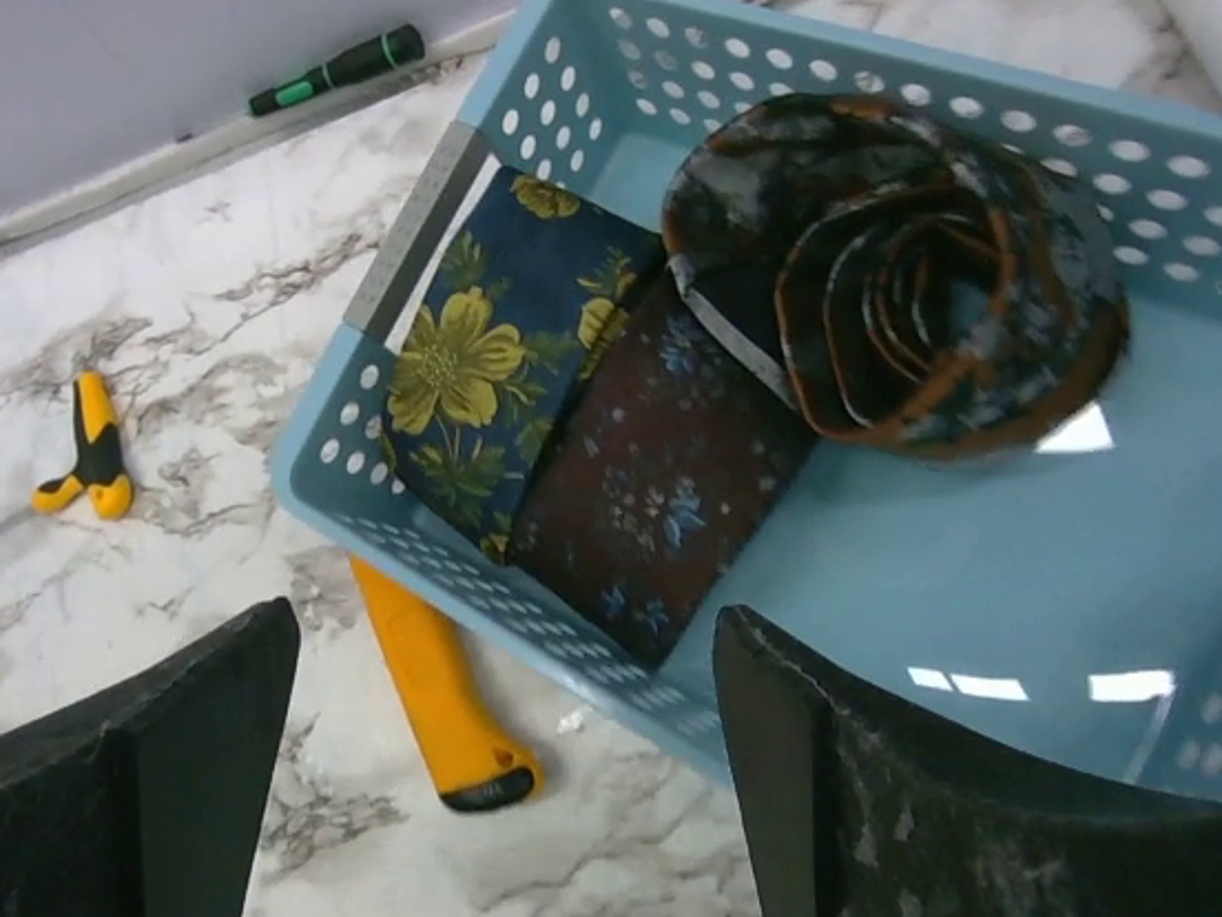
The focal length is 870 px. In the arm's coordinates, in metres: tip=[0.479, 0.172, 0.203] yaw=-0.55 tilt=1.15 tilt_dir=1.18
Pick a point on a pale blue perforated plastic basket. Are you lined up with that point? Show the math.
Pale blue perforated plastic basket: pixel (1046, 594)
Where the gripper would land if lowered vertically: (691, 681)
Gap right in the picture ~ 0.117 m
Gap up in the picture ~ 0.024 m
Picture right, in the arm's axes = (cos(yaw), sin(yaw)) = (cos(-0.55), sin(-0.55)) = (0.853, -0.523)
Picture up, in the arm's axes = (-sin(yaw), cos(yaw)) = (0.523, 0.853)
Move = gap right * picture right + gap up * picture up = 0.117 * (0.853, -0.523) + 0.024 * (0.523, 0.853) = (0.112, -0.041) m
New position = tip + move = (0.479, 0.172) + (0.112, -0.041) = (0.591, 0.131) m
Distance to move = sqrt(0.112**2 + (-0.041)**2) = 0.119 m
Lined up (within 0.02 m)? 0.119 >= 0.02, so no
